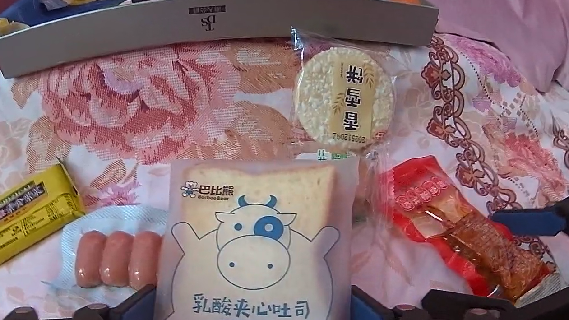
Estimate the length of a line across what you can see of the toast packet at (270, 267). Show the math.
True size ≈ 8.2 cm
Opposite edges: (159, 261), (349, 272)
Size in the image = √((349 - 159)² + (272 - 261)²) = 190 px
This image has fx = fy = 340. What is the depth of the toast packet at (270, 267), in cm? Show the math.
Distance = focal length · true size / size in the image = 340 · 8.2 / 190 = 14.7 cm
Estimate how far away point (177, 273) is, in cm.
14.0
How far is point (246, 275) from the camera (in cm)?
14.1
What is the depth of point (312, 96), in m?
0.214
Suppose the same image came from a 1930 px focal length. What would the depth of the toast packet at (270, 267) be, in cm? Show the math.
Distance = focal length · true size / size in the image = 1930 · 8.2 / 190 = 83.3 cm
